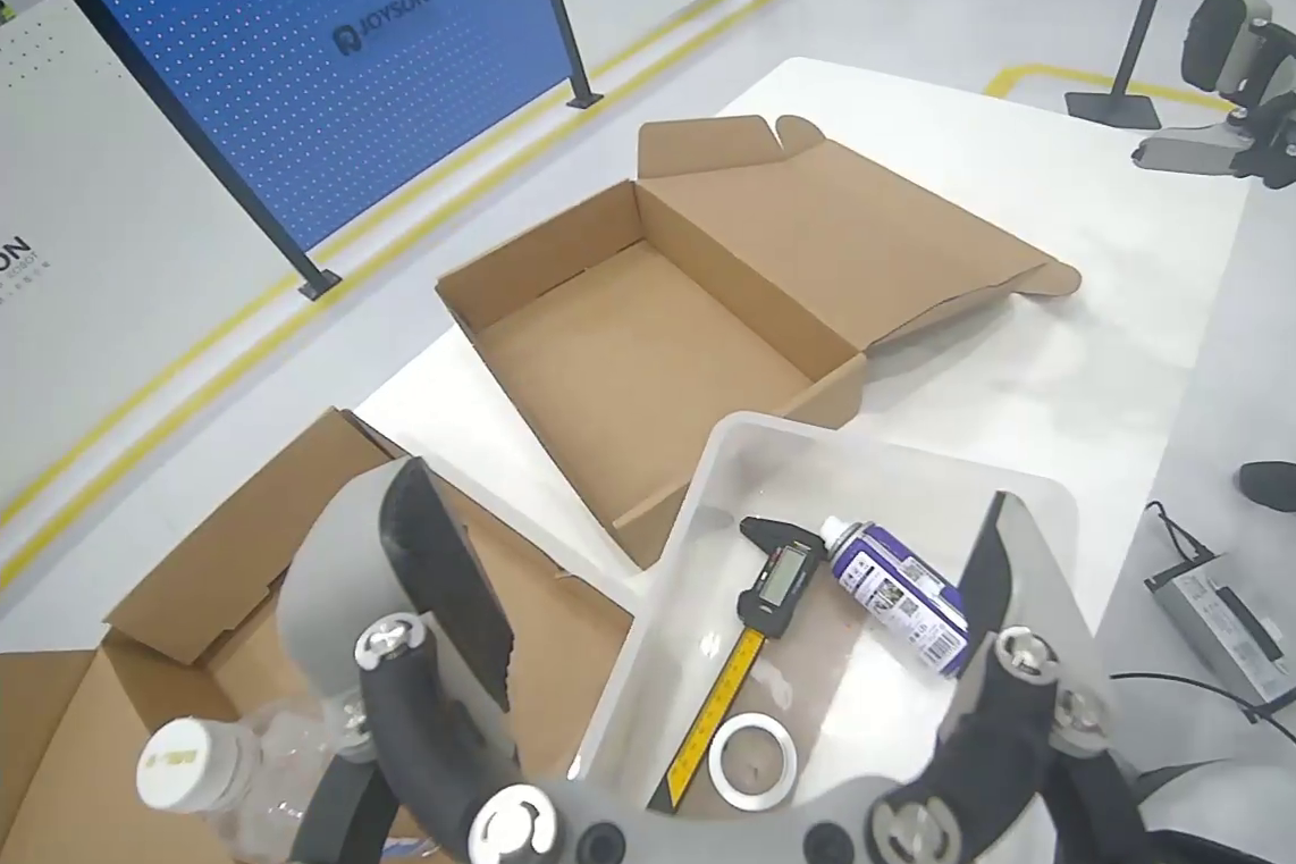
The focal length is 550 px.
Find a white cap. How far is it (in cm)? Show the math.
Location: (193, 760)
Edges: (186, 811), (202, 720)
Span in the image = sqrt((202 - 186)**2 + (811 - 720)**2) = 92 px
True span ~ 2.9 cm
Depth = focal length * true span / span in the image = 550 * 2.9 / 92 = 17.3 cm
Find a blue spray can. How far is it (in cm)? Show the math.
Location: (884, 577)
Edges: (874, 616), (924, 561)
Span in the image = sqrt((924 - 874)**2 + (616 - 561)**2) = 74 px
True span ~ 4.3 cm
Depth = focal length * true span / span in the image = 550 * 4.3 / 74 = 32.0 cm
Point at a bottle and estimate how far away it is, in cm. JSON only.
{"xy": [249, 777], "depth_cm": 18.4}
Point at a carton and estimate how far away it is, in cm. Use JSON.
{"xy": [748, 273], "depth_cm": 44.1}
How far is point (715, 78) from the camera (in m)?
2.461
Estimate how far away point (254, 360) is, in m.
1.829
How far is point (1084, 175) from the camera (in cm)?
55.7
